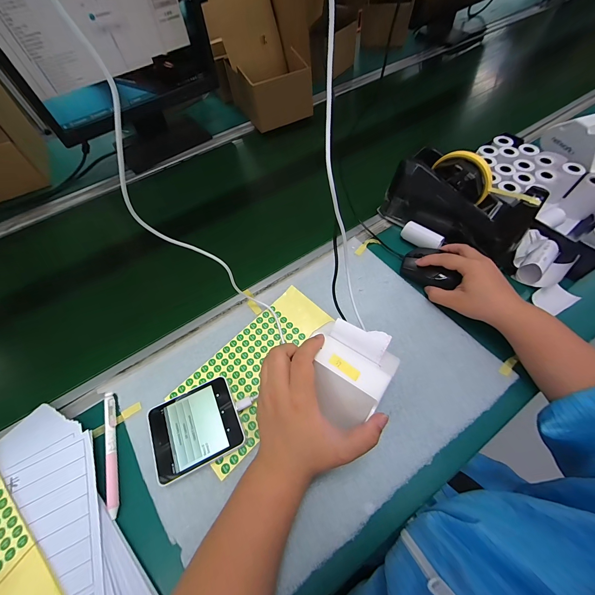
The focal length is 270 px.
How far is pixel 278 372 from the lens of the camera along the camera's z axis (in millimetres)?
260

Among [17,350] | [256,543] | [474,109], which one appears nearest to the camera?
[256,543]

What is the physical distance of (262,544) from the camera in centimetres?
21.7

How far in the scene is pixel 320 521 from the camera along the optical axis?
0.894 ft

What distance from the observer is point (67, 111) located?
521 mm

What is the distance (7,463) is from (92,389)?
0.338 ft

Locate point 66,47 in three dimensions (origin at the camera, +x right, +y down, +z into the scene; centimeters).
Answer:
(-39.6, -42.9, 47.1)

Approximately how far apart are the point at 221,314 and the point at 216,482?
0.688 ft

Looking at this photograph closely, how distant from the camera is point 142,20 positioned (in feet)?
1.662

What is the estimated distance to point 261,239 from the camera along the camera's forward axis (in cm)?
94.0

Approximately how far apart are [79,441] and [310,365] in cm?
29.1

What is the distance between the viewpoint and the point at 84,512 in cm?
28.2

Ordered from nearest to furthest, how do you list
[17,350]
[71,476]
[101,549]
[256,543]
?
[256,543] < [101,549] < [71,476] < [17,350]

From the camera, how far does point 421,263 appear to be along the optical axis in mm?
394

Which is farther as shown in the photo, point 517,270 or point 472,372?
point 517,270

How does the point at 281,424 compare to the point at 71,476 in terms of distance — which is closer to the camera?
the point at 281,424

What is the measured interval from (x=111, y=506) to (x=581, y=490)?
0.436 m

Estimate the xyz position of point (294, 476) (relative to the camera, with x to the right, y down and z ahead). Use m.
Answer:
(-0.003, 0.156, 0.240)

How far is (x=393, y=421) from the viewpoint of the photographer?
316mm

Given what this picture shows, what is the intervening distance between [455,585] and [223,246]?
2.929 ft

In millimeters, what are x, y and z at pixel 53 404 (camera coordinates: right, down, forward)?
(-311, 136, 349)

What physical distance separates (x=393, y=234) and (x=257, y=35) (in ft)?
1.914

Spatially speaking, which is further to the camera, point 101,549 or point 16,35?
point 16,35
